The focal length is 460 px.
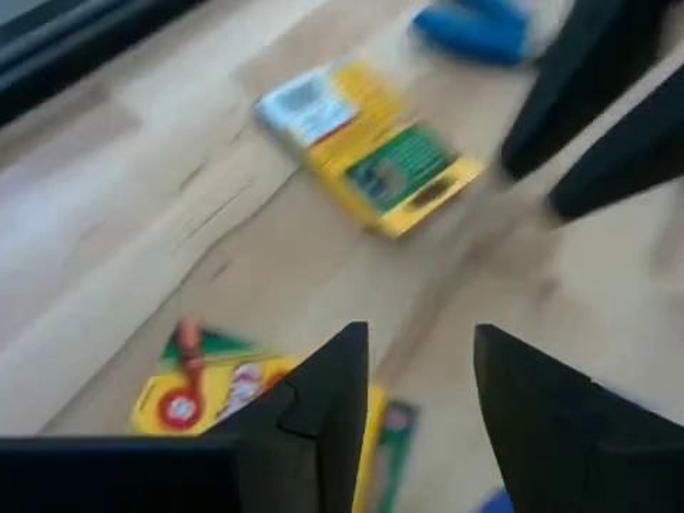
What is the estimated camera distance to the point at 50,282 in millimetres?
224

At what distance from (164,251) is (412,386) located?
138mm

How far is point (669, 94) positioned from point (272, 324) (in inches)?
7.06

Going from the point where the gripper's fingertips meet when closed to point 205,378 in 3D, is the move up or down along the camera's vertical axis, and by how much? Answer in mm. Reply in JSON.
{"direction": "down", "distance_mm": 32}

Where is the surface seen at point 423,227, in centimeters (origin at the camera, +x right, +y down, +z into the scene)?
(4.5, -1.6, 25.2)

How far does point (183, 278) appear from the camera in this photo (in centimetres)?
22.9

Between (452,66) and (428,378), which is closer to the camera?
(428,378)

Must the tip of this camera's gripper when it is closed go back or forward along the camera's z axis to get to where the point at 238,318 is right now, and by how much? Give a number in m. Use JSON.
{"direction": "forward", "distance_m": 0.115}

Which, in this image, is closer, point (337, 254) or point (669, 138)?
point (669, 138)

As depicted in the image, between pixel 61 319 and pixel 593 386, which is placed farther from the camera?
pixel 61 319

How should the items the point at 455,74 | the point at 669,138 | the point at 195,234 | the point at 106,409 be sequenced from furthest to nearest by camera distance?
1. the point at 455,74
2. the point at 195,234
3. the point at 106,409
4. the point at 669,138

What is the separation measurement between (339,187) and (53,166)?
0.485 ft

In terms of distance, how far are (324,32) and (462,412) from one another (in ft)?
0.82

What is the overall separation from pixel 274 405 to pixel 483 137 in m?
0.26

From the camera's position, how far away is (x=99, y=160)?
0.829ft

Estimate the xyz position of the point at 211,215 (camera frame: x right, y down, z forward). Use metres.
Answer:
(-0.067, -0.021, 0.245)

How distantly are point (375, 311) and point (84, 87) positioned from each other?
207 millimetres

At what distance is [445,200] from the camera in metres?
0.24

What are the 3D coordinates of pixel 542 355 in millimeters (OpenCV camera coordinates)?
(38, 19, 84)

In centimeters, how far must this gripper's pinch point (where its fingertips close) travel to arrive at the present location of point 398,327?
12.0

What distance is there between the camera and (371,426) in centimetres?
19.9

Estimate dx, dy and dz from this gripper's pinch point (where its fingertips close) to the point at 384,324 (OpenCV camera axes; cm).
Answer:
(0.2, 1.3, 11.9)

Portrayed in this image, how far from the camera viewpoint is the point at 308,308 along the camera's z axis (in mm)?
228

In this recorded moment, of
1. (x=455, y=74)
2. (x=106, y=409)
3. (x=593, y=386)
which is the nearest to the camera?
(x=593, y=386)

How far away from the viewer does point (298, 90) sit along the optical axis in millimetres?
270

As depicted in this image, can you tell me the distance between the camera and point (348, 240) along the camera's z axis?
0.24 meters

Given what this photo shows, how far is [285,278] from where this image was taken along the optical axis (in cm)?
23.4
